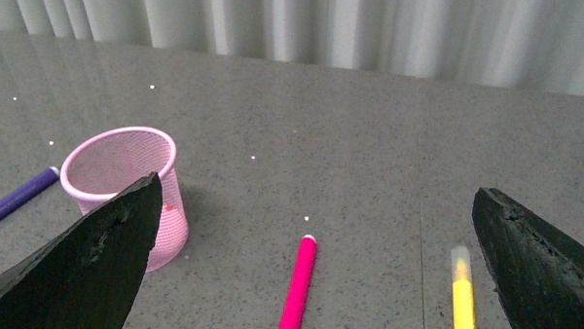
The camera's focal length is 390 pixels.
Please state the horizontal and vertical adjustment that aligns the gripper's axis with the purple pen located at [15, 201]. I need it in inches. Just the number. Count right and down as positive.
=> (-11.4, 8.3)
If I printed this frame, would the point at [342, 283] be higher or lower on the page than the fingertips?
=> lower
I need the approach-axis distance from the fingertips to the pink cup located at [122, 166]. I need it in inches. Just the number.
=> 8.0
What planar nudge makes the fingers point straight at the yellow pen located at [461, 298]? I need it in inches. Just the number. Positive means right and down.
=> (5.0, 8.2)
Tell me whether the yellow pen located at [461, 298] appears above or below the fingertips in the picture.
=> below
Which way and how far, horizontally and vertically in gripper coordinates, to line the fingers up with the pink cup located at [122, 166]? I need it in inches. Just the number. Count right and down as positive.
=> (-6.3, 6.1)
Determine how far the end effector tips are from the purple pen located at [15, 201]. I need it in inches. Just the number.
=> 16.5
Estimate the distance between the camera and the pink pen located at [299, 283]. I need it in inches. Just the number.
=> 12.4
